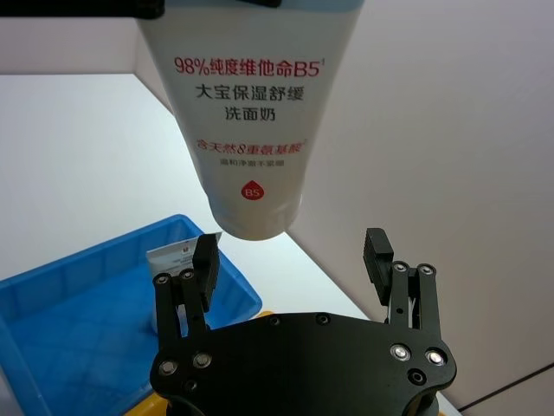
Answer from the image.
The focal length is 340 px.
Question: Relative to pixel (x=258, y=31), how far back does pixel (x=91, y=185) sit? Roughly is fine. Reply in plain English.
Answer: Pixel (x=91, y=185) is farther from the camera than pixel (x=258, y=31) by 477 millimetres.

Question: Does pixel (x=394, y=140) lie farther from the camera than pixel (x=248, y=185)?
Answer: Yes

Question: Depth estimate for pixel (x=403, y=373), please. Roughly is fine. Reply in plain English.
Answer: From where the picture was taken, pixel (x=403, y=373) is about 101 millimetres away.

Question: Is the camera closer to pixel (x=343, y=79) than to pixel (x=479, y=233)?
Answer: No

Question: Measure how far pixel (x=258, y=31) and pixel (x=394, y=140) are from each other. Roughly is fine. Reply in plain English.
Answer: Pixel (x=394, y=140) lies at a distance from pixel (x=258, y=31) of about 404 millimetres.

